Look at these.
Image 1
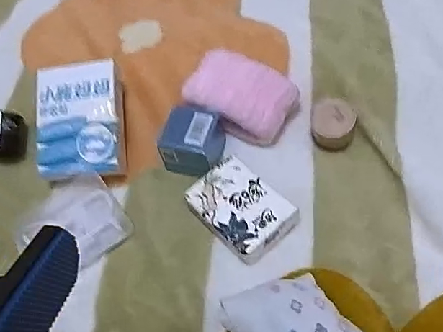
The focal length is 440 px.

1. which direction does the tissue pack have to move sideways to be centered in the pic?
Right.
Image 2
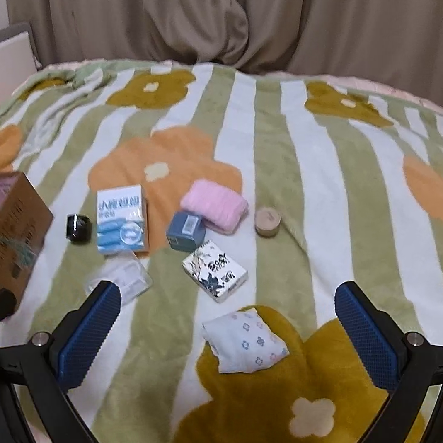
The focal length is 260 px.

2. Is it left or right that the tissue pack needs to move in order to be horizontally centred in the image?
Right.
